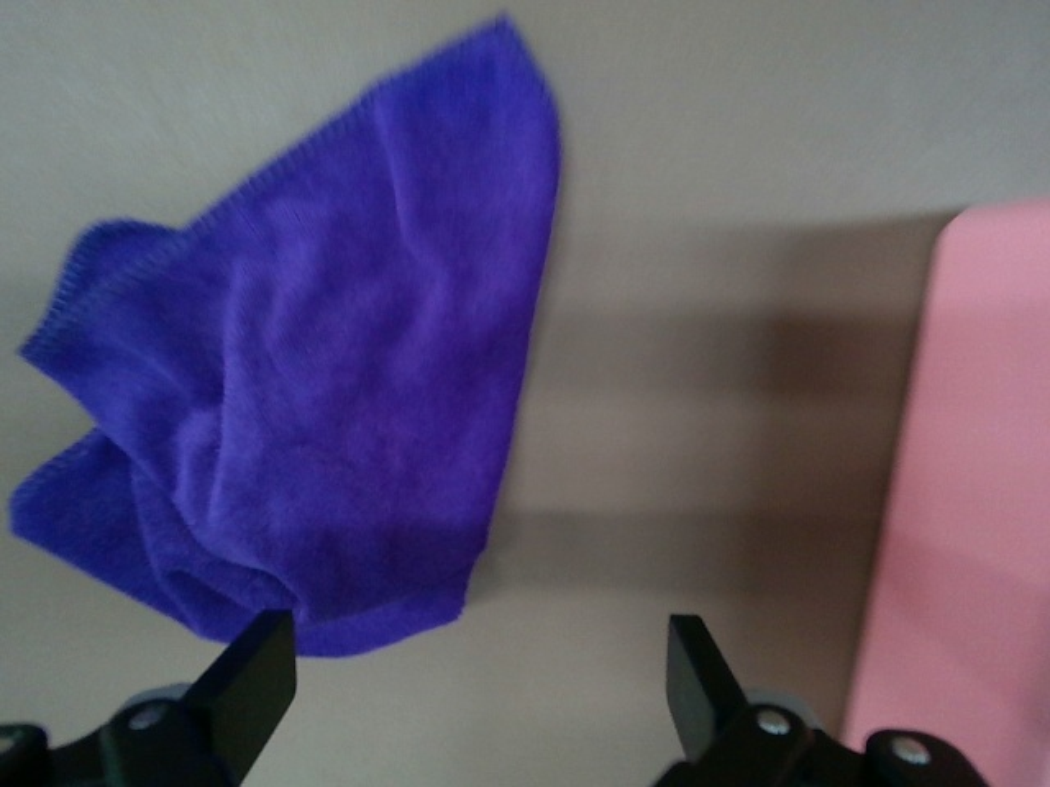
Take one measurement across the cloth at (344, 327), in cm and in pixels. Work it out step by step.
True size ≈ 16.3 cm
Edges: (61, 274), (525, 361)
Size in pixels = √((525 - 61)² + (361 - 274)²) = 472 px
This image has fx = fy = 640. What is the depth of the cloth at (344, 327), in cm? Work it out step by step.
Distance = focal length × true size / size in pixels = 640 × 16.3 / 472 = 22.1 cm
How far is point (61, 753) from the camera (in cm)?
10.4
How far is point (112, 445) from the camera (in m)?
0.230
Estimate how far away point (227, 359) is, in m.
0.210
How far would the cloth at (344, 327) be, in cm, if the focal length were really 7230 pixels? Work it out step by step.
Distance = focal length × true size / size in pixels = 7230 × 16.3 / 472 = 249.7 cm
